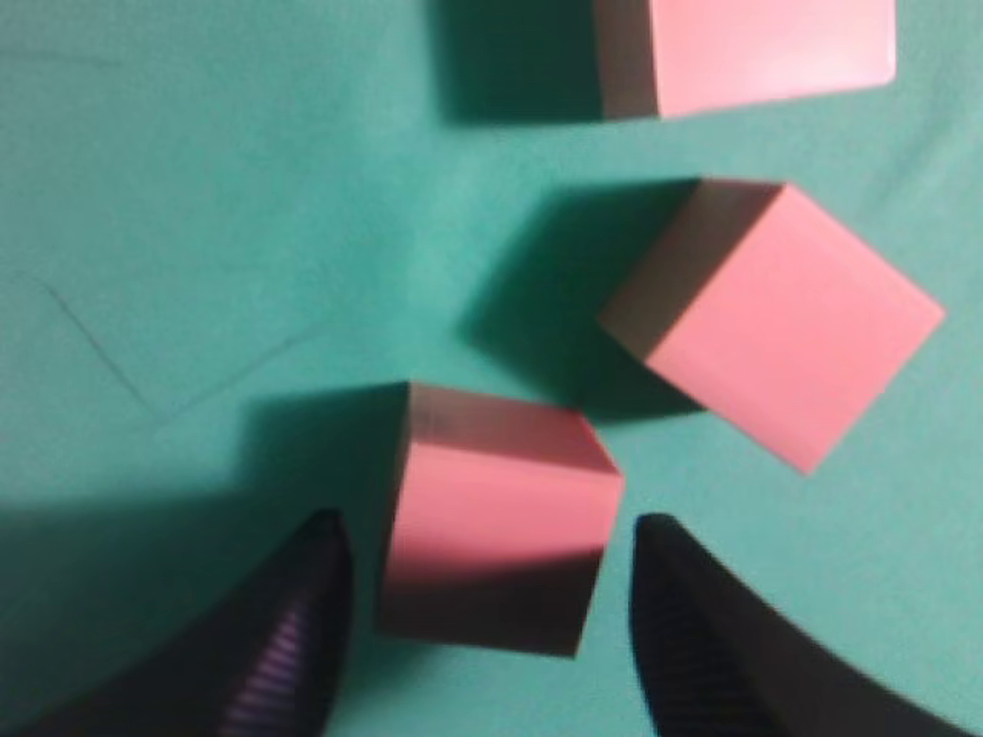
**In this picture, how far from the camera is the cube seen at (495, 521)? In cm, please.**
Depth: 10 centimetres.

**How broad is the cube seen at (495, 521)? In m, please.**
Close to 0.03 metres.

